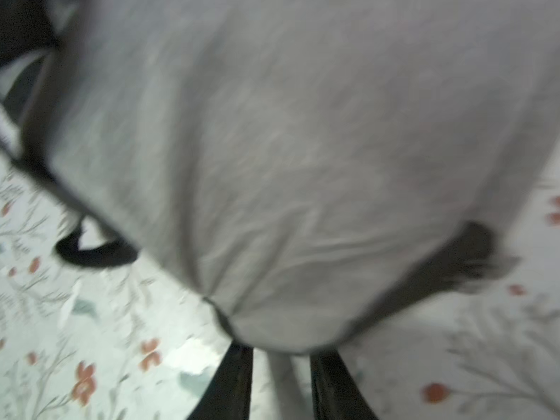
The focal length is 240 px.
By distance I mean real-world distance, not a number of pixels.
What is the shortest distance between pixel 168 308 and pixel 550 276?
0.163m

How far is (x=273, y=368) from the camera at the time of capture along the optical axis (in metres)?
0.104

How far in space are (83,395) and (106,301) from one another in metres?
0.046

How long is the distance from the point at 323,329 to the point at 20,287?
0.226 metres

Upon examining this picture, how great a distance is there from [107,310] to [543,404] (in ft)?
0.646

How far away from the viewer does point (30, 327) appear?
0.160m

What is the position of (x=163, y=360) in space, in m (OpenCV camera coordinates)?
(-0.059, 0.071, 0.122)

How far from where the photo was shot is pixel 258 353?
0.354ft

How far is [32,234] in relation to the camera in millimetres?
189

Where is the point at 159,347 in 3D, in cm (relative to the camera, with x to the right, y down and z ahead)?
(-6.2, 6.7, 12.4)

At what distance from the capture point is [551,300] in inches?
3.16

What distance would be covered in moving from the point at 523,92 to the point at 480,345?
8.6cm

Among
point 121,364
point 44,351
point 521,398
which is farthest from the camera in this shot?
point 44,351

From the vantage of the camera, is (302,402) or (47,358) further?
(47,358)

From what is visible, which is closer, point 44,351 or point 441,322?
point 441,322

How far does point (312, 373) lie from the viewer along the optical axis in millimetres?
91

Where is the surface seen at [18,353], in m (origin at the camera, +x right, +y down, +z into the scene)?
(-0.172, 0.088, 0.157)

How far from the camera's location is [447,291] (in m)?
0.090

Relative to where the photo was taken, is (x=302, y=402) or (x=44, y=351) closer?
(x=302, y=402)

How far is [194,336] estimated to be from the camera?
12.0 centimetres

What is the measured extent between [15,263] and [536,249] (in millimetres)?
317

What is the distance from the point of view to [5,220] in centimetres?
20.9

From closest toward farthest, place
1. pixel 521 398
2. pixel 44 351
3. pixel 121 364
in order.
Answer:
pixel 521 398 < pixel 121 364 < pixel 44 351
